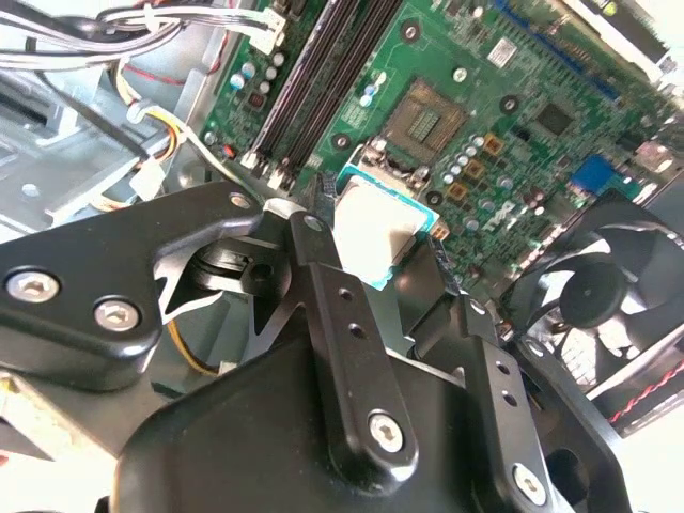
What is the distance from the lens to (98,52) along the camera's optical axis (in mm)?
195

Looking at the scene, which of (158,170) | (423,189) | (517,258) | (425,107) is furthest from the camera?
(517,258)

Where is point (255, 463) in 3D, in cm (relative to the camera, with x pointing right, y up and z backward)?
(-1.2, -3.0, -5.9)

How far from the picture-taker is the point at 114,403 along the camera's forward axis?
6.6 centimetres

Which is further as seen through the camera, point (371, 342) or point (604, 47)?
point (604, 47)

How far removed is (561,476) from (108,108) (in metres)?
0.279

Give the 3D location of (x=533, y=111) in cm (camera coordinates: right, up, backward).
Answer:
(11.9, 8.7, -26.0)

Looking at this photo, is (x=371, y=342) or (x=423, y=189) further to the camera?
(x=423, y=189)

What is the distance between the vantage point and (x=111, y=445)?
0.198ft

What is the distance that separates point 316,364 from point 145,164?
0.591 feet

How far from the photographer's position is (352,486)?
6.2 cm

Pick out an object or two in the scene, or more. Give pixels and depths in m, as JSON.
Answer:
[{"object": "black fan", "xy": [600, 290], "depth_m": 0.206}, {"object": "open cpu socket", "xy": [424, 122], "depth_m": 0.265}]

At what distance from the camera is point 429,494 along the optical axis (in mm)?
67

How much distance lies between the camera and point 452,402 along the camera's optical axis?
0.088 metres

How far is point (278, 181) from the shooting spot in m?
0.271

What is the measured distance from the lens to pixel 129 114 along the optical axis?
0.774 ft

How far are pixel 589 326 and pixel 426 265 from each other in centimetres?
11.4

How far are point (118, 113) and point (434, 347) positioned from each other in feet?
0.758
